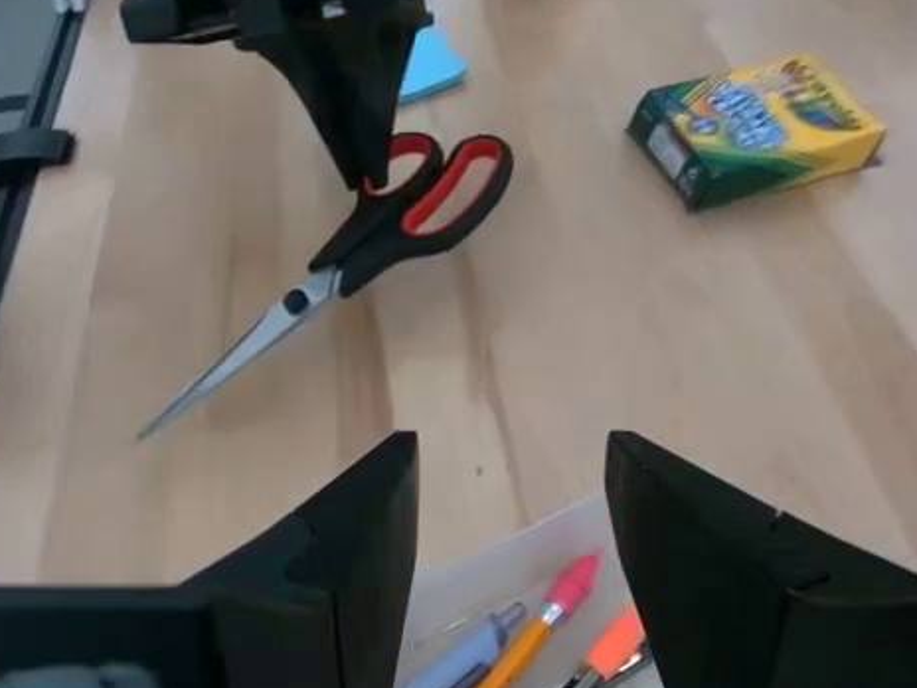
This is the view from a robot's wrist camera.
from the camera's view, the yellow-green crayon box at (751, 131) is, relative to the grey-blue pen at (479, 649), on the right.
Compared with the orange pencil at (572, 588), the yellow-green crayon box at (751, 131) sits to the right in the photo.
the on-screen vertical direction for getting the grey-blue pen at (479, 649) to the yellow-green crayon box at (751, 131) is up
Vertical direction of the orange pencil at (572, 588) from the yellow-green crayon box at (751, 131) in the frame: down
